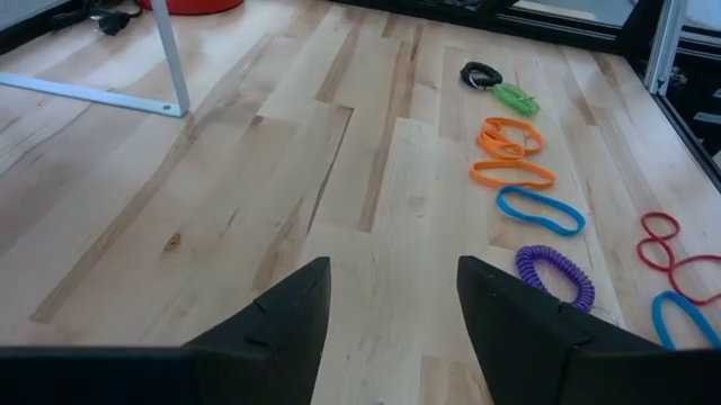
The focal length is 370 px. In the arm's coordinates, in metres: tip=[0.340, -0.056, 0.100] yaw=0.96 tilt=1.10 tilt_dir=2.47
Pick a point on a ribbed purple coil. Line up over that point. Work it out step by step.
Ribbed purple coil: at (539, 252)
Where the gripper would land: (356, 387)
Error right in the image ≈ 0.131 m
Error up in the image ≈ 0.094 m
Image right, in the arm's axes = (cos(yaw), sin(yaw)) = (cos(0.96), sin(0.96)) = (0.574, 0.819)
Image up, in the arm's axes = (-sin(yaw), cos(yaw)) = (-0.819, 0.574)
Move = error right × image right + error up × image up = 0.131 × (0.574, 0.819) + 0.094 × (-0.819, 0.574) = (-0.002, 0.161) m
New position = tip + move = (0.340, -0.056) + (-0.002, 0.161) = (0.338, 0.105) m
Length of the move = √((-0.002)² + 0.161²) = 0.161 m
Lined up to begin with (within 0.02 m)? 0.161 ≥ 0.02, so no
